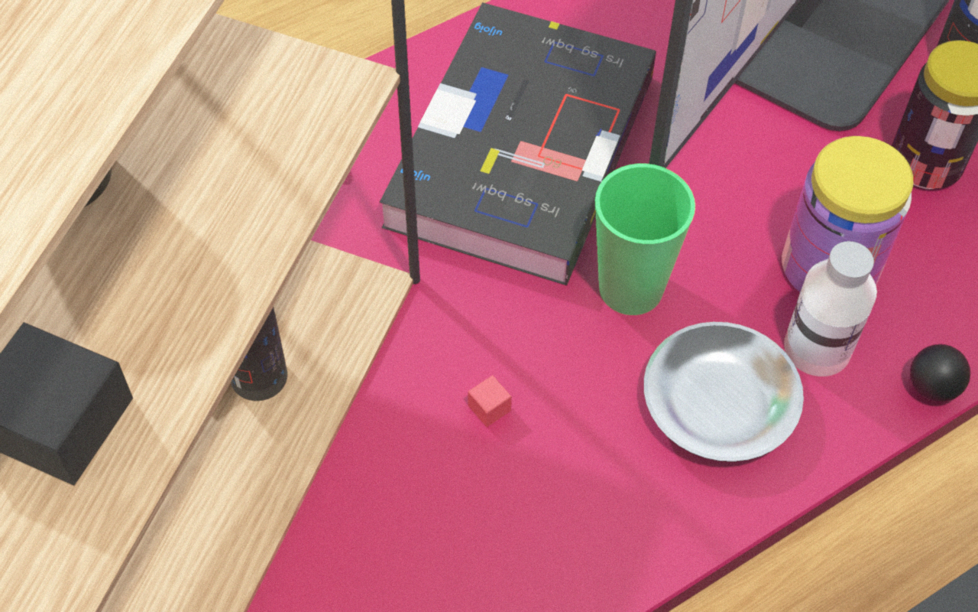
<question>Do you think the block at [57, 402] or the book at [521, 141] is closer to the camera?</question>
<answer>The block</answer>
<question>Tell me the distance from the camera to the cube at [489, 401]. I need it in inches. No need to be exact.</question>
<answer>41 inches</answer>
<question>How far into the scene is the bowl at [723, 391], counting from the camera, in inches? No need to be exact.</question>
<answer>42 inches</answer>
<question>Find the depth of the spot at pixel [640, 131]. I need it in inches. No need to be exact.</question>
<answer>48 inches</answer>
